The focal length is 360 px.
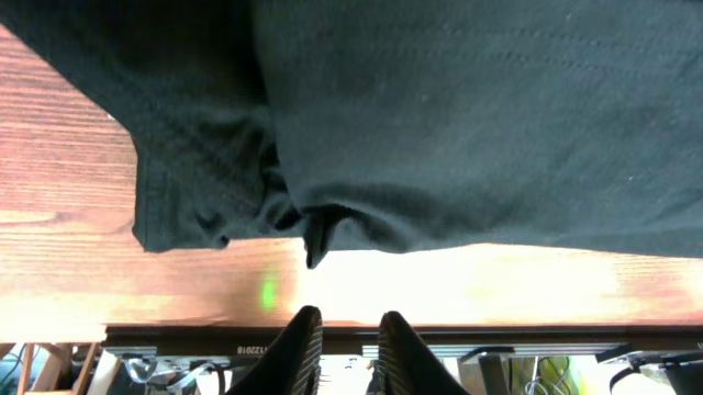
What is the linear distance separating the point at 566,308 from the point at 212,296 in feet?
1.082

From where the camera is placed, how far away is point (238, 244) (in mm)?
222

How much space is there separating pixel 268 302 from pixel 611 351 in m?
0.407

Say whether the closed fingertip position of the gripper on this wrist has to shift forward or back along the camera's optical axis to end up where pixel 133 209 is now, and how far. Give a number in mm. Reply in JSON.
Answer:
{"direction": "forward", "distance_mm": 94}

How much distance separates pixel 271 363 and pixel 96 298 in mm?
303

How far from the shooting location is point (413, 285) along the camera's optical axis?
0.286 meters

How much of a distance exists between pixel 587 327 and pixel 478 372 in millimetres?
133

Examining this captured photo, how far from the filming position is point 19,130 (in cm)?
14.2

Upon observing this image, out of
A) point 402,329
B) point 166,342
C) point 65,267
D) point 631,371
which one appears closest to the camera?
point 402,329

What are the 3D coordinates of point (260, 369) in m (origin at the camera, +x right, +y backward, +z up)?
(-0.016, -0.062, -0.030)

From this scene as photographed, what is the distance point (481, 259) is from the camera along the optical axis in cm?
25.2

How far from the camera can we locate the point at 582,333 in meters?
0.402

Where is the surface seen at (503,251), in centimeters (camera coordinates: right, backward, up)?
(10.2, -24.1, -3.6)

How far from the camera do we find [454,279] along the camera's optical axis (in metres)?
0.278

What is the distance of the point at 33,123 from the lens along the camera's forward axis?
0.459 feet

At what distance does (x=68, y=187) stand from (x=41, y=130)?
3.9 centimetres

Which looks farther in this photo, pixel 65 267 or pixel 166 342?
pixel 166 342

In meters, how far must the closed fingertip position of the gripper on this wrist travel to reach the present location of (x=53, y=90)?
0.134

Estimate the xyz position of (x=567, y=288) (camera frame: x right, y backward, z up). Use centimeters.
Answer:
(18.2, -30.0, -7.6)

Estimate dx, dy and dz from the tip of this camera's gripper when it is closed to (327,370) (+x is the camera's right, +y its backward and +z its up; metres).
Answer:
(-0.026, -0.298, -0.157)

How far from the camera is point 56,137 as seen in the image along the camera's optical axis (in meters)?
0.146

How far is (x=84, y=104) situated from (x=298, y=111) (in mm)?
89

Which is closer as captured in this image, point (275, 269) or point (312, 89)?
point (312, 89)

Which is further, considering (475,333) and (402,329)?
(475,333)

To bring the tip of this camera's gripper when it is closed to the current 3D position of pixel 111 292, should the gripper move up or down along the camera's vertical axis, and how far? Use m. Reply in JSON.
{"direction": "down", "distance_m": 0.041}

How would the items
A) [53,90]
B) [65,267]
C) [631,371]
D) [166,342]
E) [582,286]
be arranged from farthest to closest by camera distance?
[631,371] → [166,342] → [582,286] → [65,267] → [53,90]

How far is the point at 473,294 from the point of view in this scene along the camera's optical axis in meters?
0.306
